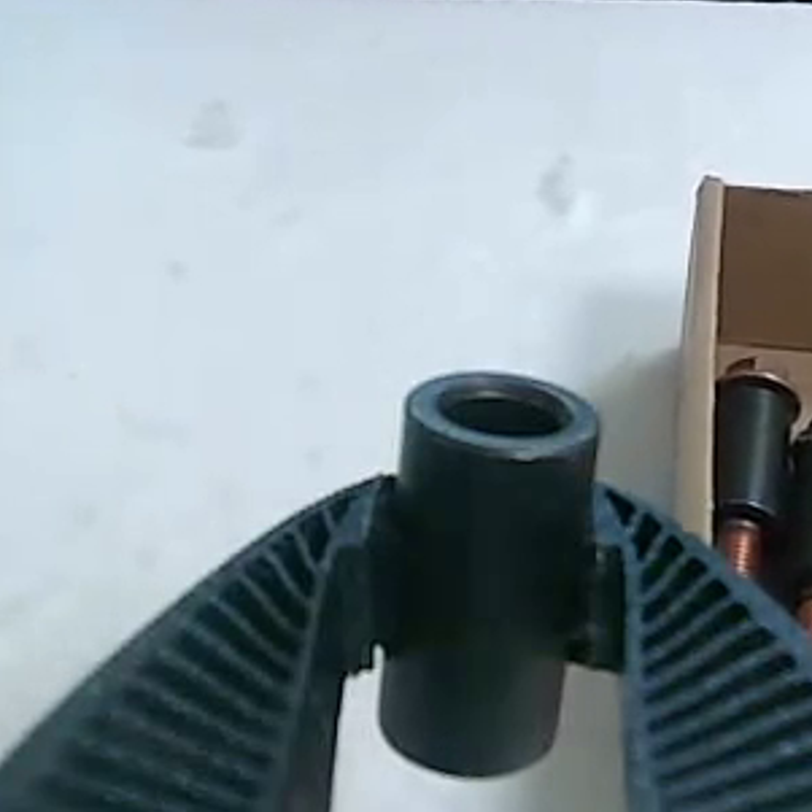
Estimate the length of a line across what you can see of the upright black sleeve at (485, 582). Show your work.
True span ≈ 4.4 cm
Opposite edges: (485, 373), (485, 778)
Apparent span = 778 − 373 = 405 px
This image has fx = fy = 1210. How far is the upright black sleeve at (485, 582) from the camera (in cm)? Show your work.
Distance from the camera = focal length × true span ÷ apparent span = 1210 × 4.4 ÷ 405 = 13.1 cm
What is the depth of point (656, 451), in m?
0.278
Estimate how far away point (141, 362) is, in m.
0.302
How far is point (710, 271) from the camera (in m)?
0.243
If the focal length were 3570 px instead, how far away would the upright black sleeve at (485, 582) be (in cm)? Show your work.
Distance from the camera = focal length × true span ÷ apparent span = 3570 × 4.4 ÷ 405 = 38.8 cm
